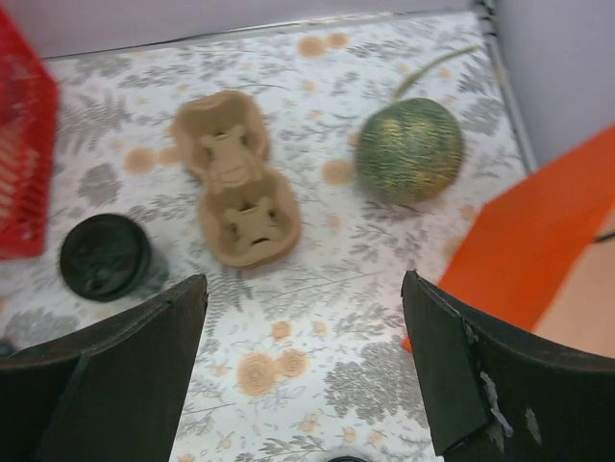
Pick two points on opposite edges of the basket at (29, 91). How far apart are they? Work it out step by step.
True size ≈ 25.7 cm
Edge pixels: (29, 46), (29, 256)
Size in the image = 256 - 46 = 210 px
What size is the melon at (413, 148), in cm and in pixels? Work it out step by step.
True size ≈ 11.4 cm
Edge pixels: (362, 179), (458, 123)
Size in the image = sqrt((458 - 362)^2 + (179 - 123)^2) = 111 px
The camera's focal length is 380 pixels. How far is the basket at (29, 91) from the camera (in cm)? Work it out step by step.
Depth = focal length * true size / size in the image = 380 * 25.7 / 210 = 46.5 cm
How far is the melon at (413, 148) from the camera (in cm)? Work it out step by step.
Depth = focal length * true size / size in the image = 380 * 11.4 / 111 = 39.0 cm
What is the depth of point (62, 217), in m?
0.481
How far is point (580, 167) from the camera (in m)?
0.281
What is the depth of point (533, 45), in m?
0.507
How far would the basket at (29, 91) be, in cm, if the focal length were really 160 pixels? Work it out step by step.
Depth = focal length * true size / size in the image = 160 * 25.7 / 210 = 19.6 cm
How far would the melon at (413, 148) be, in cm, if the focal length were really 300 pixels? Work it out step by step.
Depth = focal length * true size / size in the image = 300 * 11.4 / 111 = 30.8 cm
